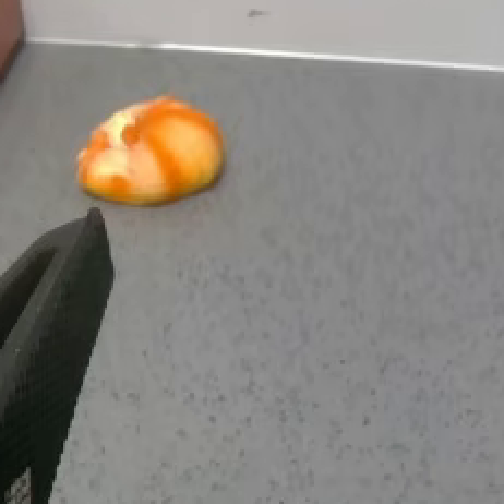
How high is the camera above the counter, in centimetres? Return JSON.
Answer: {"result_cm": 30.0}
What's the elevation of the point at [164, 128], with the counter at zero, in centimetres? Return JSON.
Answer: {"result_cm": 4.6}
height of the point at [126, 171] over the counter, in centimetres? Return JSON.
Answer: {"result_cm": 2.6}
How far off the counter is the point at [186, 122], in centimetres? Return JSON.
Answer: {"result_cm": 4.7}
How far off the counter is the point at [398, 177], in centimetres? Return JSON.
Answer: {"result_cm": 0.0}
